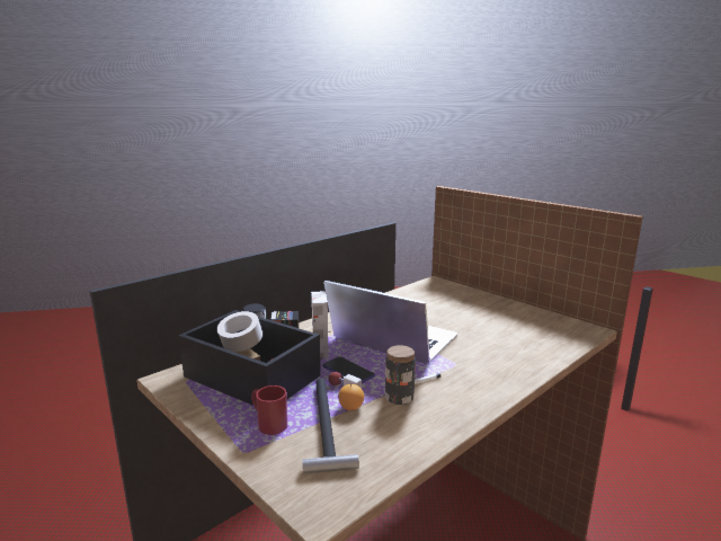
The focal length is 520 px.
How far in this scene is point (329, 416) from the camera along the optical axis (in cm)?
115.8

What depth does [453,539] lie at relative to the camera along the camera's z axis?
1.901 metres

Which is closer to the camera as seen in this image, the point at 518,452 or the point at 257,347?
the point at 257,347

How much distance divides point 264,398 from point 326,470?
238mm

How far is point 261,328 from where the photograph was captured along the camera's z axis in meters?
1.428

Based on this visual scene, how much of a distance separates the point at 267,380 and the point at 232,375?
116mm

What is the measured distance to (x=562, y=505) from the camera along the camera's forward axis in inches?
75.87

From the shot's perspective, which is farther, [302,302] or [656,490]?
[656,490]

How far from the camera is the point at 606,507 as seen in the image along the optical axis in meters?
2.049

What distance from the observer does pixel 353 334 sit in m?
1.527

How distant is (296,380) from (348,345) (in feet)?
0.947

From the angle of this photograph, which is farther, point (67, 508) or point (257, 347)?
point (67, 508)

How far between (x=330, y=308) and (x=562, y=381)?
2.933 ft

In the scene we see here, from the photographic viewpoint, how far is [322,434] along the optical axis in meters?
1.095

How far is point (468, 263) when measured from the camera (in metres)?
2.004

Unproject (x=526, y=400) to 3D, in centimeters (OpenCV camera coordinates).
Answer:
(41.1, 32.2, 128.1)

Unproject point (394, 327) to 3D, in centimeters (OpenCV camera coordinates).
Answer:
(9.4, 15.6, 142.3)
